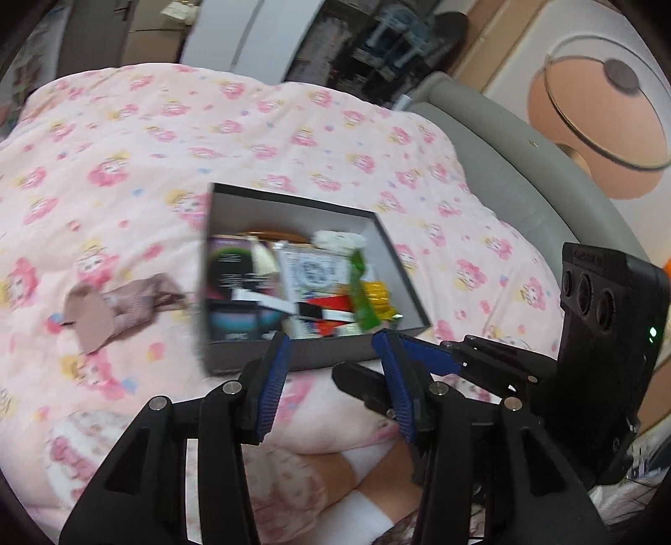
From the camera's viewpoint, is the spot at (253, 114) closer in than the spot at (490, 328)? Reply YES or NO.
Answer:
NO
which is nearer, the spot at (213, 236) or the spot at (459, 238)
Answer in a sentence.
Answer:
Comparing the spot at (213, 236) with the spot at (459, 238), the nearer to the camera is the spot at (213, 236).
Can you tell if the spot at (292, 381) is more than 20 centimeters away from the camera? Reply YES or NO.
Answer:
YES
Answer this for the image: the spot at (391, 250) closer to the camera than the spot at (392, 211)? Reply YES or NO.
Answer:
YES
